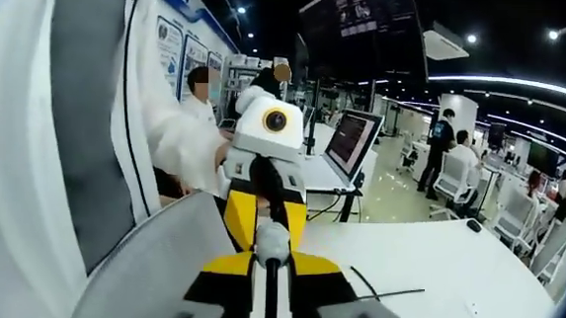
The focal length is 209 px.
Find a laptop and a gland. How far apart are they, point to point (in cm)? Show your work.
Laptop: at (354, 145), depth ≈ 68.0 cm
Gland: at (273, 241), depth ≈ 12.0 cm
Gap across the image ≈ 29.2 cm
Depth gap = 68.0 − 12.0 = 56.0 cm
Distance = √(gap across the image² + depth gap²) = √(29.2² + 56.0²) = 63.2 cm
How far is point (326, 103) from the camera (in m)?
5.001
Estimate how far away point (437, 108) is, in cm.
446.2
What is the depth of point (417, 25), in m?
0.330
